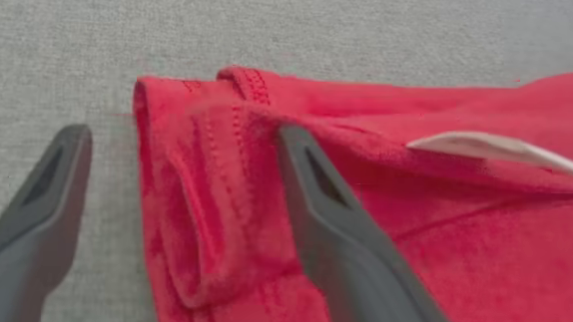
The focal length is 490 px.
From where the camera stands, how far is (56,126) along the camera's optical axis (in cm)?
14.1

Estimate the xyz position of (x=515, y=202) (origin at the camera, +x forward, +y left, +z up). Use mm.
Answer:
(169, -70, -12)

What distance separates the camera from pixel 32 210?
8.0cm

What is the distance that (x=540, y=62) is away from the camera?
251mm

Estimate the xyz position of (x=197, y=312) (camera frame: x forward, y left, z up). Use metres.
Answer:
(0.117, 0.021, -0.035)

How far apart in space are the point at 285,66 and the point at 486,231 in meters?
0.089

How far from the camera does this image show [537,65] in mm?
247

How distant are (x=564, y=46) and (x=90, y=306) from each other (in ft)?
0.852

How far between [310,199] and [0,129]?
10.3cm

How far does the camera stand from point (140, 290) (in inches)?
4.77

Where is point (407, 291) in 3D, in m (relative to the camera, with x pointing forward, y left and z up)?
(0.071, -0.016, -0.017)

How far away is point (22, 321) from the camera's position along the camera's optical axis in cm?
7.0

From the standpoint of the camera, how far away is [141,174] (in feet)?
0.450

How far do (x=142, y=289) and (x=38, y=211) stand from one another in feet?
0.158

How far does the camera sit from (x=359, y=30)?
0.226 m

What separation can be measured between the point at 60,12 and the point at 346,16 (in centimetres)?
12.8

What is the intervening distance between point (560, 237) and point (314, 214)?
119 mm

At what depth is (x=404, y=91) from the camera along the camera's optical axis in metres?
0.187
